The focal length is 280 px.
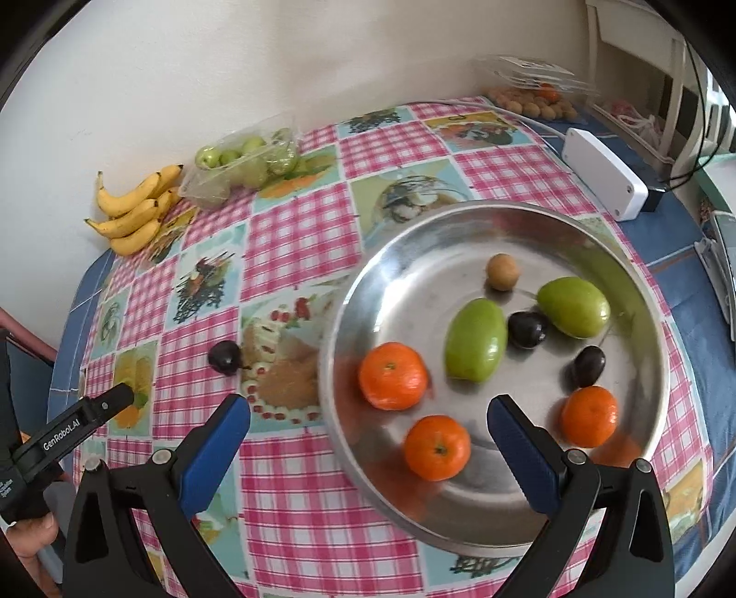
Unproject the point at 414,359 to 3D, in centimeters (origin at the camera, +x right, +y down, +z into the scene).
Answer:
(2.7, 2.4, 15.6)

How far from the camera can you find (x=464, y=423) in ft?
0.522

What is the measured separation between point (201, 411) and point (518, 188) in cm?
36.6

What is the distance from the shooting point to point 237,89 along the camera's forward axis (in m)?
0.309

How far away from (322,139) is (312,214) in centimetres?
18.7

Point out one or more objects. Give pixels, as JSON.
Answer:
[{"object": "steel plate", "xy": [644, 322]}]

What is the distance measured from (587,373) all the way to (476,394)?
2.95 inches

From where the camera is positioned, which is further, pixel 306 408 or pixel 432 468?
pixel 306 408

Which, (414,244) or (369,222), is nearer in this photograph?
(414,244)

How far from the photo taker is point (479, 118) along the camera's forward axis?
309mm

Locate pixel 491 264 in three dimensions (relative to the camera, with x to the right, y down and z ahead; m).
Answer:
(0.088, -0.037, 0.182)

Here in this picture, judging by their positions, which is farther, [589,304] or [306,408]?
[306,408]

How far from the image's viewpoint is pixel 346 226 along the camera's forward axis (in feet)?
0.855

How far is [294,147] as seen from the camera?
313mm

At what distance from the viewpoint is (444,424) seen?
0.139 meters

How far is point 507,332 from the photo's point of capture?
167 mm

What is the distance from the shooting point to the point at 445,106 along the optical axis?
0.342 metres

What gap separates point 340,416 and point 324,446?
41 mm
